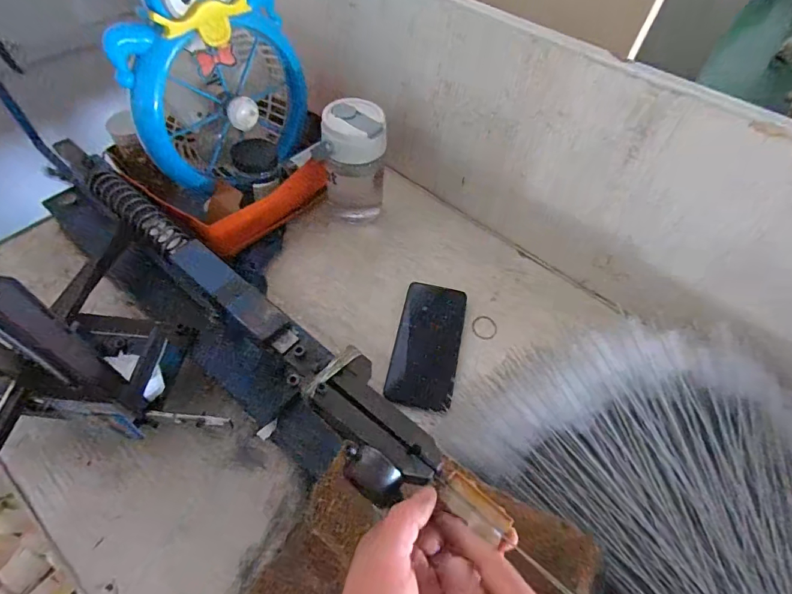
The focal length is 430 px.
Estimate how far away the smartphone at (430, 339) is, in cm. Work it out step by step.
Opposite edges: (440, 286), (413, 408)
True span across the view ≈ 15.1 cm
Apparent span = sqrt((440 - 413)^2 + (408 - 286)^2) = 125 px
Depth = focal length * true span / apparent span = 430 * 15.1 / 125 = 51.9 cm
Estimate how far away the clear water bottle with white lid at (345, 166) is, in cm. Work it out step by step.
Opposite edges: (355, 97), (346, 219)
True span across the view ≈ 16.9 cm
Apparent span = sqrt((355 - 346)^2 + (219 - 97)^2) = 122 px
Depth = focal length * true span / apparent span = 430 * 16.9 / 122 = 59.6 cm
